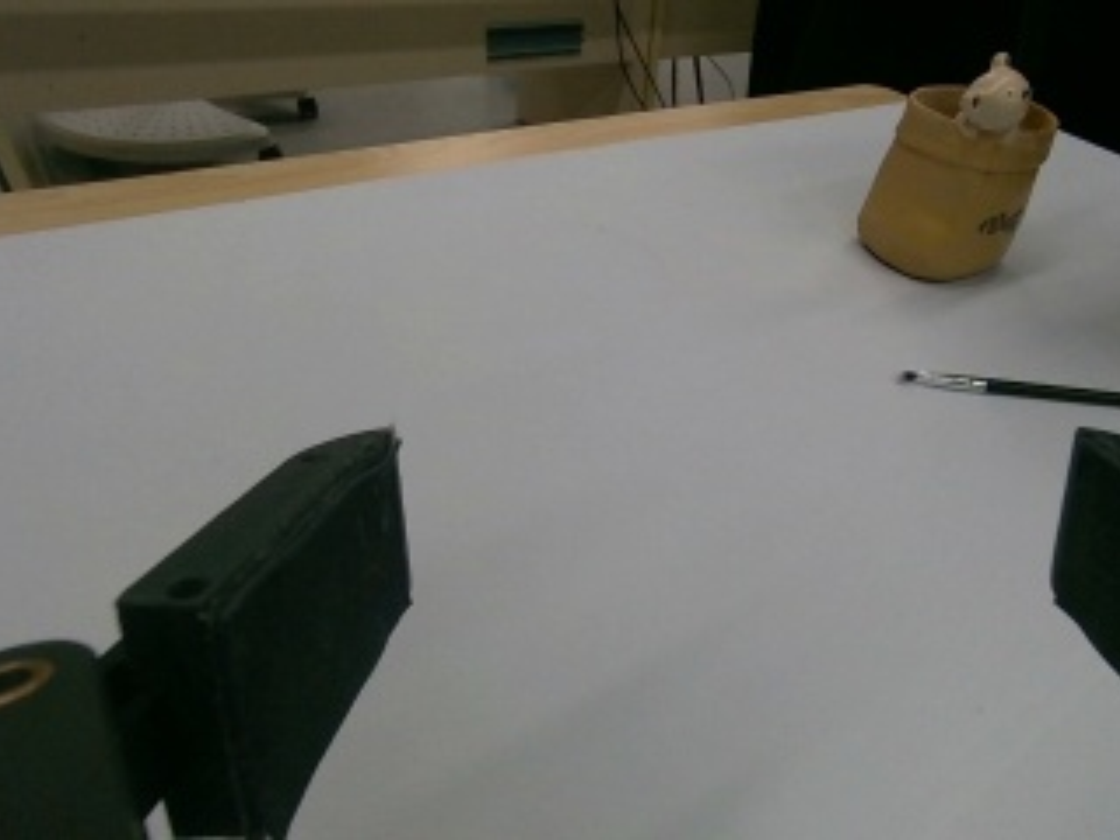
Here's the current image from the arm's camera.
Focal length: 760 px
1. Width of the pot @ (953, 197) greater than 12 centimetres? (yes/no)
no
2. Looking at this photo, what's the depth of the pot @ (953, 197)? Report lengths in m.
0.361
